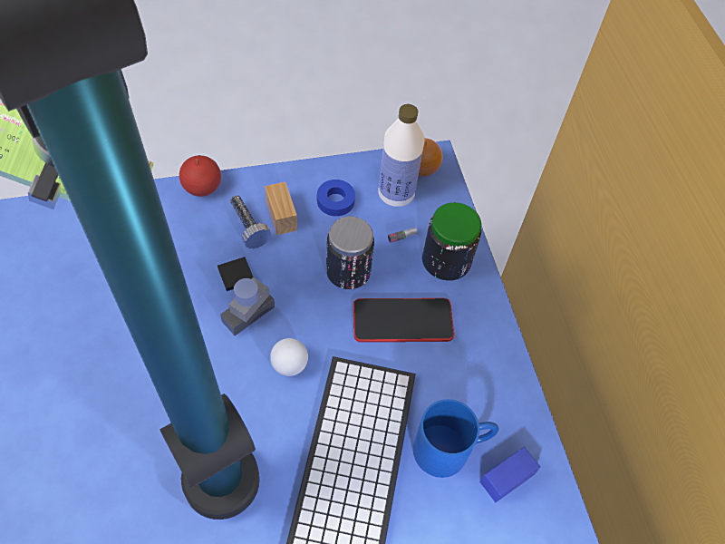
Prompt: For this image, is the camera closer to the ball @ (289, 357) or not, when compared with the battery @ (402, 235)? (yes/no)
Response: yes

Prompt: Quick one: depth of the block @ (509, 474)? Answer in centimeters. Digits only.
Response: 105.5

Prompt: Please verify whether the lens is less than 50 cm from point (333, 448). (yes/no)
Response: no

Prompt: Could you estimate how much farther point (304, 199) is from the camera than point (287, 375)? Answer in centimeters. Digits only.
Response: 20.4

